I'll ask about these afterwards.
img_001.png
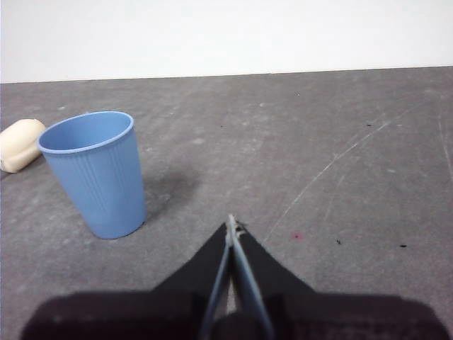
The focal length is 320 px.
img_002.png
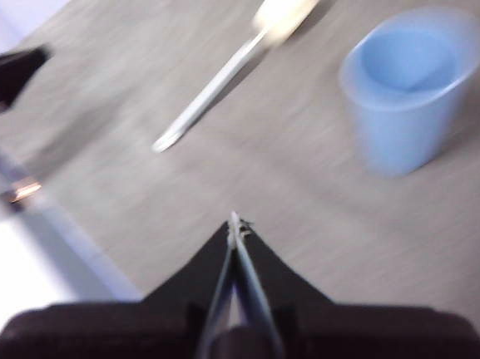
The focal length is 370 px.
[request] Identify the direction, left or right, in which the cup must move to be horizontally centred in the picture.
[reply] left
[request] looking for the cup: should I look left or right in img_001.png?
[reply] left
